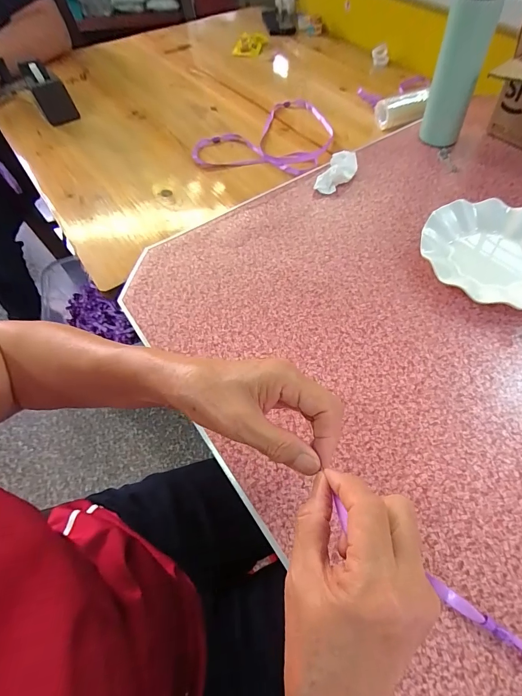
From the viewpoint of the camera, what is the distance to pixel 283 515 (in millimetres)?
290

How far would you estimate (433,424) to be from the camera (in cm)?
31.4

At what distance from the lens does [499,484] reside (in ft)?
0.907

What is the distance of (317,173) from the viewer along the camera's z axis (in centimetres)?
54.6

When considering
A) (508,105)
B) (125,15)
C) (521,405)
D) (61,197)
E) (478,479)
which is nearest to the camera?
(478,479)

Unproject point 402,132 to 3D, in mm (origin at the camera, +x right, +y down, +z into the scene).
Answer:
(258, -381, 587)

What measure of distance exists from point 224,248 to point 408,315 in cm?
26.5

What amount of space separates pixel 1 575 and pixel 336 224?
0.488 metres

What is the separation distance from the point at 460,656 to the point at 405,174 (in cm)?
59.7

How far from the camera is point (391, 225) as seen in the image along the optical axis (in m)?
0.470

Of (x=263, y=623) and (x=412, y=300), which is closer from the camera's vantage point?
(x=412, y=300)

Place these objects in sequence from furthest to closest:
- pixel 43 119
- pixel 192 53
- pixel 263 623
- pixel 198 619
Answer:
pixel 192 53 → pixel 43 119 → pixel 263 623 → pixel 198 619

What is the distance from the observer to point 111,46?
983mm

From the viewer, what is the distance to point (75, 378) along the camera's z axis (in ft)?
1.045

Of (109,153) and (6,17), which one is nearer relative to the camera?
(109,153)

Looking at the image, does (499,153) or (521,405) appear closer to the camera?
(521,405)

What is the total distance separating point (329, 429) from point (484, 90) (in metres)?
0.730

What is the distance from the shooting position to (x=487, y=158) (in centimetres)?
52.6

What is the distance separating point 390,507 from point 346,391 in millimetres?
165

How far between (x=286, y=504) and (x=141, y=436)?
94.1cm

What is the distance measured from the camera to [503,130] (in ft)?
1.739

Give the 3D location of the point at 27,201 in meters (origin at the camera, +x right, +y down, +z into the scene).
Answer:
(-0.691, -0.439, 1.151)

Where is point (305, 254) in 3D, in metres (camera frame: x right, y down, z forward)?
(0.066, -0.125, 0.462)
